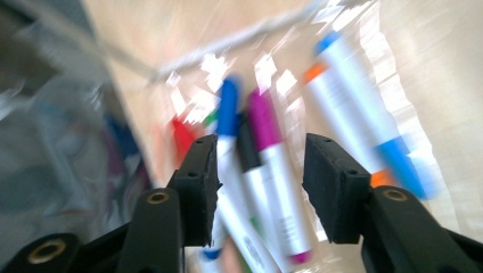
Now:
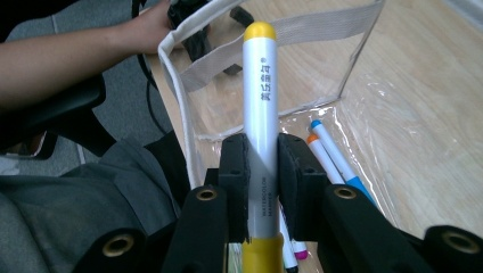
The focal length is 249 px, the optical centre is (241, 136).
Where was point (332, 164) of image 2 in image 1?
[350, 115]
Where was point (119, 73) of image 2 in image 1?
out of view
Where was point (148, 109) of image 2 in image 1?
hidden
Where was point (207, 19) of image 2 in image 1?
moved
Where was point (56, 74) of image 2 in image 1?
out of view
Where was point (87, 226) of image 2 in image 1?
out of view
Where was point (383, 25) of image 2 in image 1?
out of view
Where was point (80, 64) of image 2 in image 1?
out of view
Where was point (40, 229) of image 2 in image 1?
out of view
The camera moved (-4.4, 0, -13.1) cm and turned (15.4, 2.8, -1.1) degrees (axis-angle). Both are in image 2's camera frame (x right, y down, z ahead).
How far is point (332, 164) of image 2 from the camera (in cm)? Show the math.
Match in image 1: (350, 115)
Lens distortion: small
Without the rotation = (350, 115) rotated by (-15.4, -2.8, 1.1) degrees = (337, 184)
Disparity in y = 184 - 164 = 20 px
Pixels from centre = 184 - 136 = 48 px
Depth = (focal length * move down - pixels from centre * move ahead) / disparity = (249 * 0 - 48 * (-13.1)) / 20 = (0 - (-628.8)) / 20 = 628.8 / 20 = 31.4 cm
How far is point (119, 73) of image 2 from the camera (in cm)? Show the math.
Match in image 1: out of view, so can't triangulate
Estimated depth ≈ 122.2 cm
